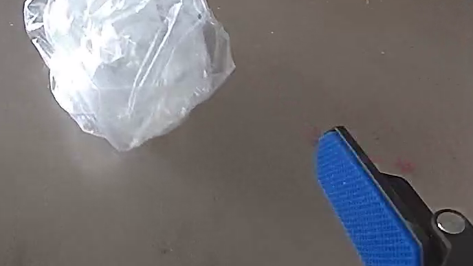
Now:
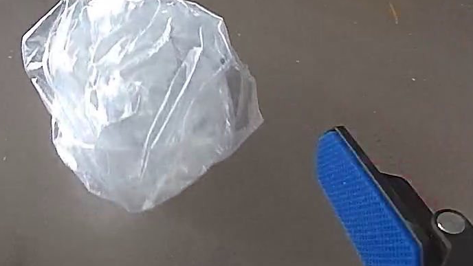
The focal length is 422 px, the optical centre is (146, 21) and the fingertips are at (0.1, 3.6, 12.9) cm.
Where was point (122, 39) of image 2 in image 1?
out of view
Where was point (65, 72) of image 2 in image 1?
[63, 32]
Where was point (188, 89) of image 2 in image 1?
[170, 38]
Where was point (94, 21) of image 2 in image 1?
out of view
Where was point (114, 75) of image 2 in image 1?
[106, 26]
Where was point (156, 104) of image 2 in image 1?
[142, 55]
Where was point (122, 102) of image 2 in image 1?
[113, 47]
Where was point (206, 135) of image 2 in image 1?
[186, 80]
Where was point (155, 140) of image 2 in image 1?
[142, 82]
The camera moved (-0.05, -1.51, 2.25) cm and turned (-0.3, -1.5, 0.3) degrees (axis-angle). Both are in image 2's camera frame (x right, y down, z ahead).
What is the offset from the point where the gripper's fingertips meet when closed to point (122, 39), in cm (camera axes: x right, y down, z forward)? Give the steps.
In image 1: out of view, so can't triangulate
Estimated depth ≈ 14.4 cm
Right of the camera = (x - centre x) * depth / focal length = (122 - 146) * 14.4 / 422 = -0.8 cm
Down from the camera = (y - centre y) * depth / focal length = (39 - 21) * 14.4 / 422 = 0.6 cm
Offset = (right, down, depth) - fingertips = (-0.8, 0.6, 14.4) - (0.1, 3.6, 12.9) = (-0.9, -3.0, 1.5) cm
Is that point where the fingertips would close? no
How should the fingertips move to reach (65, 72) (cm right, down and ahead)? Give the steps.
In image 1: (63, 32)
Lens distortion: small
Corrected for the turn = (63, 32) rotated by (0.3, 1.5, -0.3) degrees = (74, 30)
Disparity in y = 30 - 72 = -42 px
Pixels from centre = 30 - 21 = 9 px
Depth = (focal length * move down - pixels from centre * move ahead) / disparity = (422 * (-1.51) - 9 * 2.25) / (-42) = (-637.22 - 20.25) / (-42) = -657.47 / (-42) = 15.7 cm
Right of the camera = (x - centre x) * depth / focal length = (65 - 146) * 15.7 / 422 = -3.0 cm
Down from the camera = (y - centre y) * depth / focal length = (72 - 21) * 15.7 / 422 = 1.9 cm
Offset = (right, down, depth) - fingertips = (-3.0, 1.9, 15.7) - (0.1, 3.6, 12.9) = (-3.1, -1.7, 2.8) cm
Is that point where the fingertips would close? no
